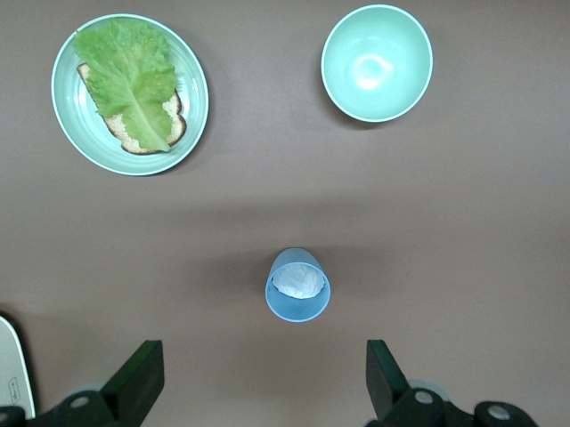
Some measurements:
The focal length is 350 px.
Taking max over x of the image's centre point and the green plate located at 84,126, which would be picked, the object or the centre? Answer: the centre
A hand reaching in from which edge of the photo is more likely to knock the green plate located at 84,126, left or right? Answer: left
